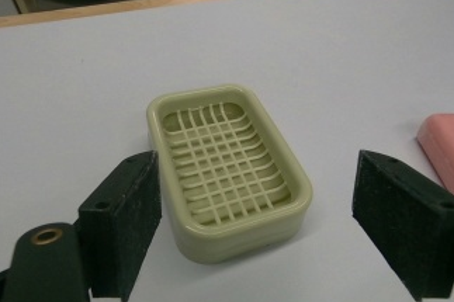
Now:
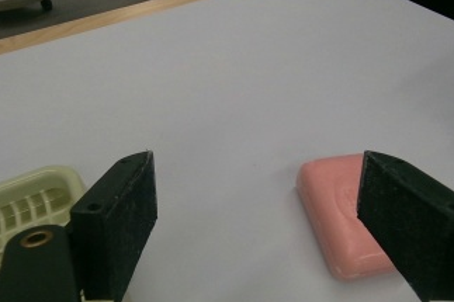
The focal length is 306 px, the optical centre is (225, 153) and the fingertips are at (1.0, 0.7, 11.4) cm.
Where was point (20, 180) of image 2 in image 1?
[205, 91]
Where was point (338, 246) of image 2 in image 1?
out of view
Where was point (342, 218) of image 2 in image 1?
out of view
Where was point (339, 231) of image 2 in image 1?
out of view
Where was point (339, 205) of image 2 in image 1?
out of view
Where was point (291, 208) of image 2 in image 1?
[413, 152]
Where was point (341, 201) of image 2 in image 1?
out of view
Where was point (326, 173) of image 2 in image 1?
[452, 124]
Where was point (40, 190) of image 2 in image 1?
[219, 102]
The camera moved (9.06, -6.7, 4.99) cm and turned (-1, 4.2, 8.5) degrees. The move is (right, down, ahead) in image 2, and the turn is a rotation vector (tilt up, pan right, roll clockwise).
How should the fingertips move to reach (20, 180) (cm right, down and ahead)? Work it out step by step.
Same point in image 1: (205, 91)
Lens distortion: small
With the camera's turn undone = (205, 91) rotated by (1, -4.2, -8.5) degrees = (173, 90)
Disparity in x = 173 - 20 = 153 px
Pixels from centre = 173 - 225 = -52 px
Depth = (focal length * move right - pixels from centre * move ahead) / disparity = (306 * 9.06 - (-52) * 4.99) / 153 = (2772.36 - (-259.48)) / 153 = 3031.84 / 153 = 19.8 cm
Right of the camera = (x - centre x) * depth / focal length = (20 - 225) * 19.8 / 306 = -13.3 cm
Down from the camera = (y - centre y) * depth / focal length = (180 - 153) * 19.8 / 306 = 1.7 cm
Offset = (right, down, depth) - fingertips = (-13.3, 1.7, 19.8) - (1.0, 0.7, 11.4) = (-14.3, 1.0, 8.4) cm
Between the fingers? no
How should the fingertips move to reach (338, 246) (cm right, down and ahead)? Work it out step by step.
Same point in image 1: out of view, so can't triangulate
Depth: about 17.8 cm
Right of the camera = (x - centre x) * depth / focal length = (338 - 225) * 17.8 / 306 = 6.6 cm
Down from the camera = (y - centre y) * depth / focal length = (246 - 153) * 17.8 / 306 = 5.4 cm
Offset = (right, down, depth) - fingertips = (6.6, 5.4, 17.8) - (1.0, 0.7, 11.4) = (5.6, 4.7, 6.4) cm
Between the fingers? no
